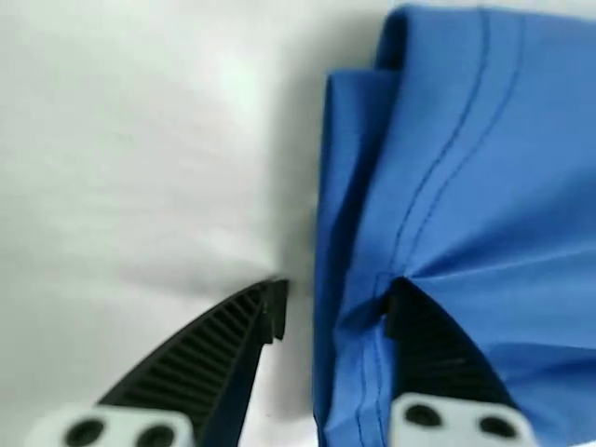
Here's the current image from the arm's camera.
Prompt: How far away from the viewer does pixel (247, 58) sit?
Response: Around 11.0 centimeters.

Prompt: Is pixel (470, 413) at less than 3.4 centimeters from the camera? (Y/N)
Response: N.

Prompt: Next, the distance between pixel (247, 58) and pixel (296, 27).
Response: Around 1.5 centimeters.

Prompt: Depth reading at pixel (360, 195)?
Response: 12.0 centimeters from the camera.

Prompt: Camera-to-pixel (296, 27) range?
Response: It's about 10.7 centimeters away.

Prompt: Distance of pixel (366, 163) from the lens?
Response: That's 11.7 centimeters.

